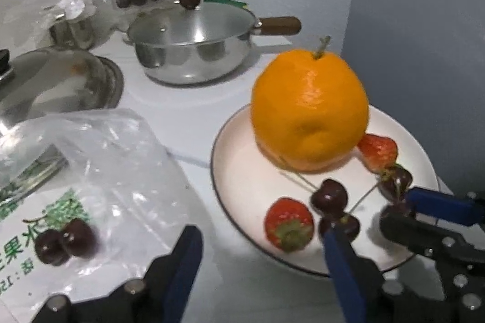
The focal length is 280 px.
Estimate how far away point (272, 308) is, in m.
0.162
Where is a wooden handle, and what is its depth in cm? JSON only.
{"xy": [271, 26], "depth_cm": 34.2}
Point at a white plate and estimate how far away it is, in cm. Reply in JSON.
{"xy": [246, 180], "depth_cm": 21.8}
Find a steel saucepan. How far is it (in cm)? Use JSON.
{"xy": [177, 30], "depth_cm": 29.9}
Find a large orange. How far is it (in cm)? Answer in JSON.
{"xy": [309, 104], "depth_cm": 17.7}
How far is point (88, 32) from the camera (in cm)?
40.3
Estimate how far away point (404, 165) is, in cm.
22.9
